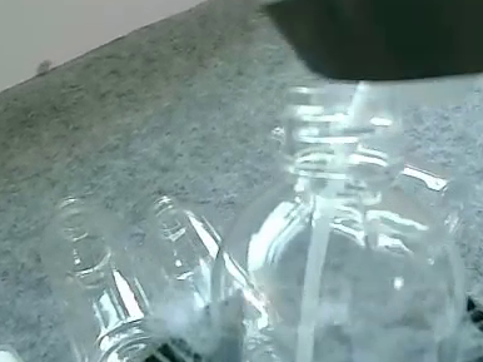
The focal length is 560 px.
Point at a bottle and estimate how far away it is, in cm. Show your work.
Position in the image: (101, 284)
Edges: (57, 300), (156, 269)
Size in the image = √((156 - 57)² + (300 - 269)²) = 104 px
Real size ≈ 4.9 cm
Distance = focal length · real size / size in the image = 560 · 4.9 / 104 = 26.4 cm
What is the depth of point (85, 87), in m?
0.434
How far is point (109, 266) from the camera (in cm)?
28.9
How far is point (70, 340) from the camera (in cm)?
25.7
